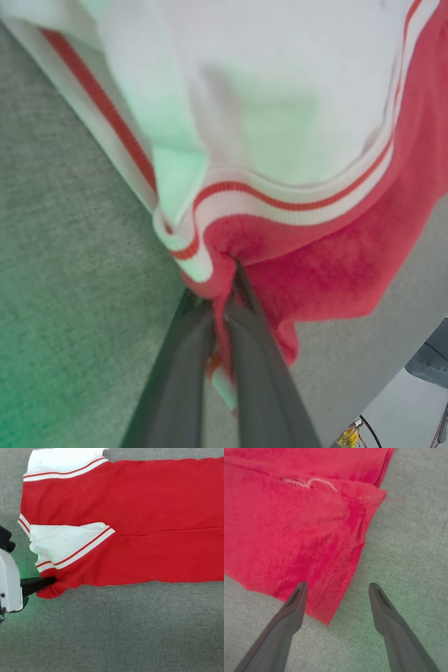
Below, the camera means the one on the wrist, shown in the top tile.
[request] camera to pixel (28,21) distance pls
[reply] 6.8 centimetres.
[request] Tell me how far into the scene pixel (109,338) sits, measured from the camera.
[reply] 9.0 centimetres.
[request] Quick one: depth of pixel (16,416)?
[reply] 8.1 centimetres.
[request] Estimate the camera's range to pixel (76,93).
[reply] 7.6 centimetres.
